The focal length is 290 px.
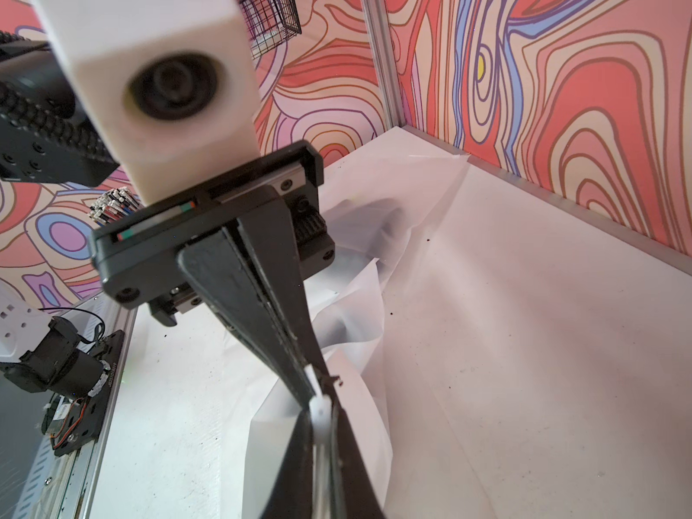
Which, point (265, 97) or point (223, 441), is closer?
point (223, 441)

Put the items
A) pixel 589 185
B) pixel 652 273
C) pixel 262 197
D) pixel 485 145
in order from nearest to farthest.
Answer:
pixel 262 197 → pixel 652 273 → pixel 589 185 → pixel 485 145

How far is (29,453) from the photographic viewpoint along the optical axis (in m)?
0.425

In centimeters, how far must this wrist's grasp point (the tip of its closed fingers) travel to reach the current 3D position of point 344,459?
2.4

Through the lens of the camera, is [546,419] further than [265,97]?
No

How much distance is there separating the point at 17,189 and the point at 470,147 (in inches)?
35.06

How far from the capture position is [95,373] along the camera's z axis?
45.1 centimetres

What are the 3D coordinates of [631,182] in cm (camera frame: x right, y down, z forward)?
(32.6, -8.3, 36.0)

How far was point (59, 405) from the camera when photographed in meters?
0.471

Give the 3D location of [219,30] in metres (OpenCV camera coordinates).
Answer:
(-0.031, -0.051, 0.067)

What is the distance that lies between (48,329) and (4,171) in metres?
0.330

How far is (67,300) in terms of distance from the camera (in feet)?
2.203

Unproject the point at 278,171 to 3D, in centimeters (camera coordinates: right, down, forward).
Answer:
(-3.4, -4.1, 14.1)

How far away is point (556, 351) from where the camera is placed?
30.0 centimetres

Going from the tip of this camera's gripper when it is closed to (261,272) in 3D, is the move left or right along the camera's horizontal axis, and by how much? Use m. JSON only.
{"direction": "left", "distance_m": 0.027}

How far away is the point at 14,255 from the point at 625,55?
1056 millimetres

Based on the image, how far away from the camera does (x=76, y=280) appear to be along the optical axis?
65.7 centimetres

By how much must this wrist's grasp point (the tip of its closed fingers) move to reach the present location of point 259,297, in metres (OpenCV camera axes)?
(-0.027, -0.037, 0.013)

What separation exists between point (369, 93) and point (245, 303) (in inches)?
28.31

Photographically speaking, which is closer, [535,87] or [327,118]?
[535,87]

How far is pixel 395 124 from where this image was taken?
741mm

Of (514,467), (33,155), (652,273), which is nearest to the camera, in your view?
(33,155)

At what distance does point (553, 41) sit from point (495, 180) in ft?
0.569

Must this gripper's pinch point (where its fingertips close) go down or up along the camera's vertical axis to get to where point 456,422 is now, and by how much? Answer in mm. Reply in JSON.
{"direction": "down", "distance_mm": 94}

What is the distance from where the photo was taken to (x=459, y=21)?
0.470 meters

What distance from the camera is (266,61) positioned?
59.7 centimetres

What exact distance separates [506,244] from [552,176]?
0.445ft
